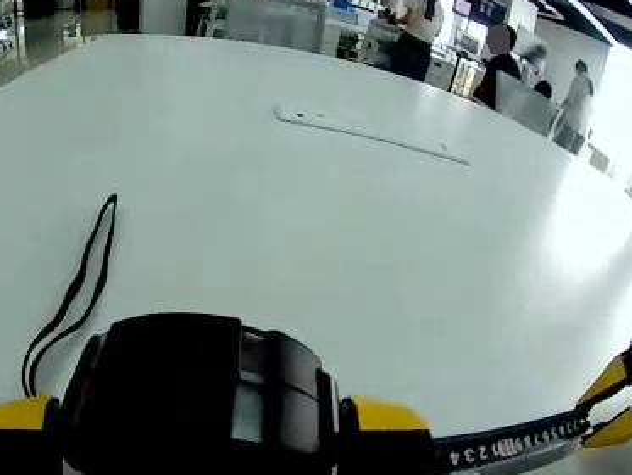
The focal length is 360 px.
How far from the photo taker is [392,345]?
205 millimetres

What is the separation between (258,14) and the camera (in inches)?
53.57

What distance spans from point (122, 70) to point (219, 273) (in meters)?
0.487

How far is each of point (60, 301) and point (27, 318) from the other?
2.2 cm

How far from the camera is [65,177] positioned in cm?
23.7

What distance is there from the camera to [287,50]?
0.903 meters

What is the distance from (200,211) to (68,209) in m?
0.099

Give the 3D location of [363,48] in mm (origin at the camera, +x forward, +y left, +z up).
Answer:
(2886, -516, 1653)

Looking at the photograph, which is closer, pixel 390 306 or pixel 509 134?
pixel 390 306

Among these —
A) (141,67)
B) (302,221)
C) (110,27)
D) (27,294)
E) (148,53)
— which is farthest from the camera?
(110,27)

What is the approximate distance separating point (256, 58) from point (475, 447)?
78.8 centimetres

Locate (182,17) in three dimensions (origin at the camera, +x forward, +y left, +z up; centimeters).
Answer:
(401.1, 163.4, 305.0)

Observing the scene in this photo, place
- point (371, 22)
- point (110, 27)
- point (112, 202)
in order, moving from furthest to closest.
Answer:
1. point (110, 27)
2. point (371, 22)
3. point (112, 202)

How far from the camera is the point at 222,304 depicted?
0.630 feet

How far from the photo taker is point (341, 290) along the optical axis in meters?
0.228

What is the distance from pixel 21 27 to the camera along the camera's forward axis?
3264 mm

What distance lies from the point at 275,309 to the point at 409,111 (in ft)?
1.883

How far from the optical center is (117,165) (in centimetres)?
26.9

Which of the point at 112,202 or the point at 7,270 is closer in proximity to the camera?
the point at 7,270

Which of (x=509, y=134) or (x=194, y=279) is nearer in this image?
(x=194, y=279)

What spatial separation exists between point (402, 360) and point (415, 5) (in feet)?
10.180

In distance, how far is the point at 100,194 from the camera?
23.3 centimetres

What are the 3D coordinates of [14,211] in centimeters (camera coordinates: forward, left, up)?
(19.1, 21.4, 2.0)
